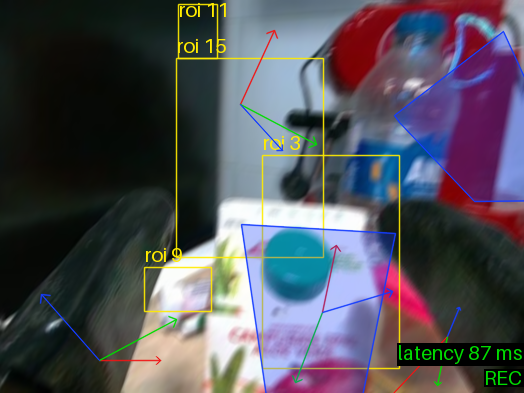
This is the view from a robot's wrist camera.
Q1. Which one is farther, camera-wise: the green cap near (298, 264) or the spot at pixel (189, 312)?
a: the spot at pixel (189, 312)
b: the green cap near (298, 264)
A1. a

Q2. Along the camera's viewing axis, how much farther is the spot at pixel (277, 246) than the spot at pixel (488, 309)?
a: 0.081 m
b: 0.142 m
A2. a

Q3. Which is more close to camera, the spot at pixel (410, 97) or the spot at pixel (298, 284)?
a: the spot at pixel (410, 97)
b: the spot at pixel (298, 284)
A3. b

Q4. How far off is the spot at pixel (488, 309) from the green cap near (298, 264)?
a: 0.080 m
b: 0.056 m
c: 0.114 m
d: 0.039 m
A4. a

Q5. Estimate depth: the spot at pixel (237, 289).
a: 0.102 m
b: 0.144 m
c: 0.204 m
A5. b

